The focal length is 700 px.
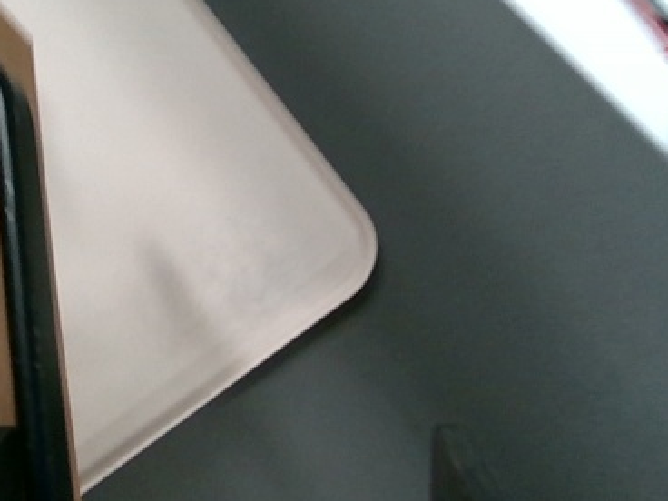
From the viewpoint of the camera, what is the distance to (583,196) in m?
0.424

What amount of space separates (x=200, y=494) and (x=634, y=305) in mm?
268

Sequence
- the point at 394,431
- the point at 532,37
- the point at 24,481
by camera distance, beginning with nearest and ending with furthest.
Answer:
the point at 24,481, the point at 394,431, the point at 532,37

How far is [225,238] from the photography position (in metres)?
0.424

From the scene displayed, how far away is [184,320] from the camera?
417 millimetres

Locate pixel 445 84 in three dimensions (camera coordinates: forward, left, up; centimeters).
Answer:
(43.6, -6.8, 10.3)

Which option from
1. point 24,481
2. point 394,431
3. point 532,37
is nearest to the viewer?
point 24,481

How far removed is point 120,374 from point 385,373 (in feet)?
0.511

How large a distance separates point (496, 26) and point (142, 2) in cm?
23.1

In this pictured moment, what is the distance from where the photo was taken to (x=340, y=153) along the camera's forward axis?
431 mm

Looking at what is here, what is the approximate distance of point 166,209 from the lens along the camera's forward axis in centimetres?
42.7

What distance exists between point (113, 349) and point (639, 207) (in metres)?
0.320

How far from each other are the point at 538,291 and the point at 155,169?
0.241 m

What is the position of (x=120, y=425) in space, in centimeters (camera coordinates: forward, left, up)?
(40.8, 12.6, -10.3)

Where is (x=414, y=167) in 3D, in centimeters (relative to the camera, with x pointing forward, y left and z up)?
(42.8, -4.8, 5.0)

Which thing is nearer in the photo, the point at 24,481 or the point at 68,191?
the point at 24,481

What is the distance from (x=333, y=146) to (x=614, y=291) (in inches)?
7.15

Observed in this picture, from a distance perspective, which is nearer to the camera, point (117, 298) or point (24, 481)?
point (24, 481)

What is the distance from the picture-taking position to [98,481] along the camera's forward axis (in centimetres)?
40.4

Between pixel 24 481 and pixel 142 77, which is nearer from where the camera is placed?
pixel 24 481

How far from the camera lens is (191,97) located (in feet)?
1.435

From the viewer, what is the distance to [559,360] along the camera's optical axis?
410 mm

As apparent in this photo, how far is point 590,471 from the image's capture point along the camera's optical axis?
401mm
